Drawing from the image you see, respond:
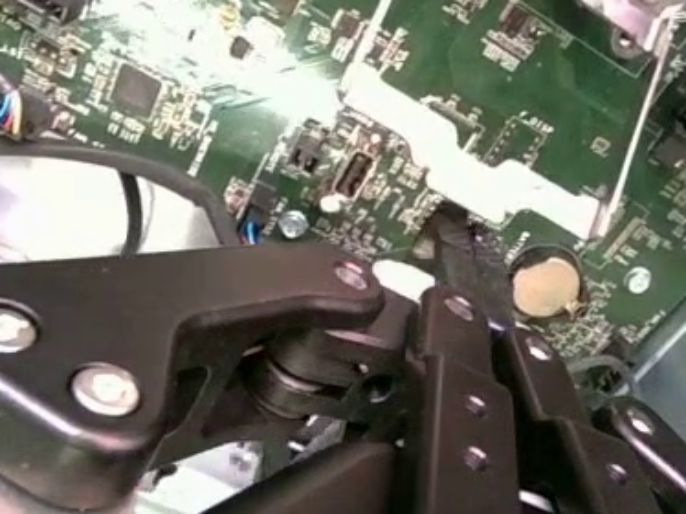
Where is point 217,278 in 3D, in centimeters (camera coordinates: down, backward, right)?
(0.3, -9.9, -1.7)

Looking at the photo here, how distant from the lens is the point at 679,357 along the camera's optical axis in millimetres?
203

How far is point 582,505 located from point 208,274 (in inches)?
2.21

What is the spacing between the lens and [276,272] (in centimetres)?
10.7

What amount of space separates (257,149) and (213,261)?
10.1 centimetres

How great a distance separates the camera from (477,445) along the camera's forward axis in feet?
0.27

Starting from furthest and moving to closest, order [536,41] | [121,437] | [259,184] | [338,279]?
[259,184] > [536,41] > [338,279] > [121,437]

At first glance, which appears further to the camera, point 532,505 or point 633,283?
point 633,283

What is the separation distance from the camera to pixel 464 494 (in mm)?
74

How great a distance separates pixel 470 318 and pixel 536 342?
1.7 cm

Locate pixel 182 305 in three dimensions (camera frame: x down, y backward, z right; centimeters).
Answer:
(0.6, -9.0, -1.9)

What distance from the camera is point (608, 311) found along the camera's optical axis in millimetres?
213

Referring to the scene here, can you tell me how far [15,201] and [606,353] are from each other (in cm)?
18.6

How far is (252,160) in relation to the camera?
201 millimetres

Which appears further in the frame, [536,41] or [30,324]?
[536,41]

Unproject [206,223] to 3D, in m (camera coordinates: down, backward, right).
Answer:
(-0.010, -0.227, -0.041)

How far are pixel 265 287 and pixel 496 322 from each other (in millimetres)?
47

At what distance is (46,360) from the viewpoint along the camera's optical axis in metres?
0.07

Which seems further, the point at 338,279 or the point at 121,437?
the point at 338,279

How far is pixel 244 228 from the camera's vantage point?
0.19 metres

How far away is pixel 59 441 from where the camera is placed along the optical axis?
6.6 cm

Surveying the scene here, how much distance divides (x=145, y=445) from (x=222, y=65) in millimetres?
137

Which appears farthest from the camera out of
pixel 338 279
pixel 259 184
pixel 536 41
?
pixel 259 184
